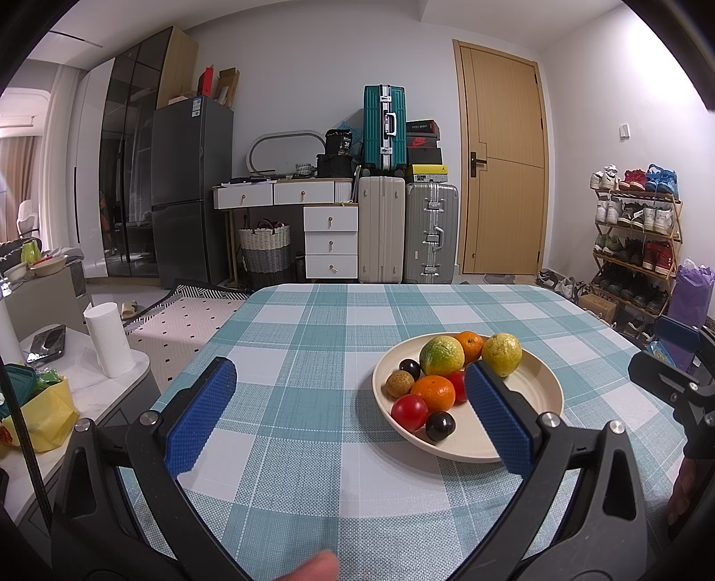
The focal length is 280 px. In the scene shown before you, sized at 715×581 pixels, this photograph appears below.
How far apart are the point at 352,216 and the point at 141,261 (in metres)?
1.88

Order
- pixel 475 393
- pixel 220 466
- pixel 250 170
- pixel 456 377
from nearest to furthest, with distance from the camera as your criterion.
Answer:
pixel 475 393
pixel 220 466
pixel 456 377
pixel 250 170

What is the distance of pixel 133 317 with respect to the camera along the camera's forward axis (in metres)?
1.28

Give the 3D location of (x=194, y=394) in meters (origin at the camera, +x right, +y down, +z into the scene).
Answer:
(-0.051, 0.038, 0.074)

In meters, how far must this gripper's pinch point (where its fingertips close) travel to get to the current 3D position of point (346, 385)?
0.16

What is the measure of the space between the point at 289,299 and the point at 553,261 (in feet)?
8.48

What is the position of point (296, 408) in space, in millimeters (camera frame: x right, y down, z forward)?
(-51, 122, 237)

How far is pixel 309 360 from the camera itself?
0.32 metres

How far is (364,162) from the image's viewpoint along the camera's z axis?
165.2 centimetres

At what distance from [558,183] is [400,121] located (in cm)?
166.0

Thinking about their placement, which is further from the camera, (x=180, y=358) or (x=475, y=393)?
(x=180, y=358)

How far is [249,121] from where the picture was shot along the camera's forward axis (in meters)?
1.92

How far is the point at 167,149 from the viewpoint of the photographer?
151.2cm

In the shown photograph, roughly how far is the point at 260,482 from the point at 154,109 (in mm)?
2526

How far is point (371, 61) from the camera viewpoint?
1751mm

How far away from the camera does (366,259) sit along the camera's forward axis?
5.770 feet

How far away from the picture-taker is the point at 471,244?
2189 mm

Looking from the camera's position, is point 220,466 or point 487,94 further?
point 487,94

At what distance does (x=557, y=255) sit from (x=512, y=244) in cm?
48.4

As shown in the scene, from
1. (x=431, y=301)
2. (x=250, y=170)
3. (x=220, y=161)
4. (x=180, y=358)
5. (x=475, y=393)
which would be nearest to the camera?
(x=475, y=393)

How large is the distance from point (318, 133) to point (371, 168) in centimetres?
60.9

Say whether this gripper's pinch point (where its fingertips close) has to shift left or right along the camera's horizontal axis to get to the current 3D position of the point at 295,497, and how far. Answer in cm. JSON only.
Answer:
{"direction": "left", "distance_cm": 3.8}

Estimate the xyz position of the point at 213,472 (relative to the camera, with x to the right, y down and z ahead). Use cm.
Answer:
(-10.5, 14.8, 15.2)

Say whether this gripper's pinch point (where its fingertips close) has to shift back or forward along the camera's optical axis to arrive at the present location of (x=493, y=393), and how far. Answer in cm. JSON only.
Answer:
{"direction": "back", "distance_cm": 5.5}

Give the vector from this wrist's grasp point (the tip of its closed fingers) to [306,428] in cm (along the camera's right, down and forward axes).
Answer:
(-3.8, 9.5, 8.2)

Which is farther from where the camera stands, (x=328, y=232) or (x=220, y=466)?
(x=328, y=232)

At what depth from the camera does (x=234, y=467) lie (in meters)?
0.16
